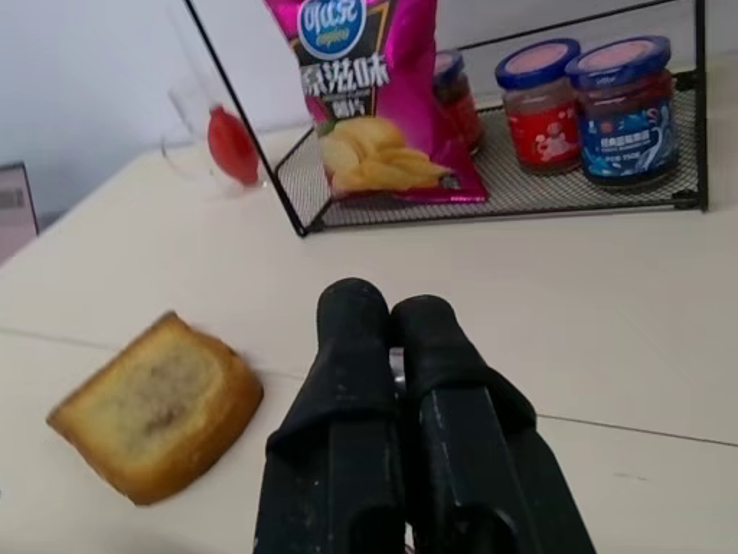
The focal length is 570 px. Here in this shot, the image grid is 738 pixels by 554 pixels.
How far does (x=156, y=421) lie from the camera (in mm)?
327

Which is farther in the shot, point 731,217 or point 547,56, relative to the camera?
point 547,56

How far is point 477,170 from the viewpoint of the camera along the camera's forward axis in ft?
1.55

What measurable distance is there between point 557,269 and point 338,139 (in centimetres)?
18.2

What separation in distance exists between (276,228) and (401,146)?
15.9cm

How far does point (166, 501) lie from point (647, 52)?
36.9cm

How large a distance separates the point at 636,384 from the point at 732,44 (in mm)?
343

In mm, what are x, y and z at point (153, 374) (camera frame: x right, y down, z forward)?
(-142, 64, 364)

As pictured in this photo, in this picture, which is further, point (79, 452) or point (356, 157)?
point (356, 157)

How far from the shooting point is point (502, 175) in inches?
17.84

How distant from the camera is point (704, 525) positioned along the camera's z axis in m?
0.21

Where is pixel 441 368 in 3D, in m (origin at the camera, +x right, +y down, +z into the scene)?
(0.009, 0.012, 0.074)

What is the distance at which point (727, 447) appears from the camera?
233mm

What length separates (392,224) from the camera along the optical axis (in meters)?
0.45

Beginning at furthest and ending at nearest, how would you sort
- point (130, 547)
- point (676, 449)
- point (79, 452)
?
1. point (79, 452)
2. point (130, 547)
3. point (676, 449)

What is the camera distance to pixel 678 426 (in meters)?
0.25

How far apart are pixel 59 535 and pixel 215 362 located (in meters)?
0.13

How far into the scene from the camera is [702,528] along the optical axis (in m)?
0.21

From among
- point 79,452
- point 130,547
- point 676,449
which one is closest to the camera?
point 676,449

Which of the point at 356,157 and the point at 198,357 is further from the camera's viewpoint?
the point at 356,157

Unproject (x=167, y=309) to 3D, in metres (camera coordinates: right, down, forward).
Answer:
(-0.169, 0.027, 0.466)

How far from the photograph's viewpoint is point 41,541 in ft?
1.00

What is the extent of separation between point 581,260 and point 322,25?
225 millimetres
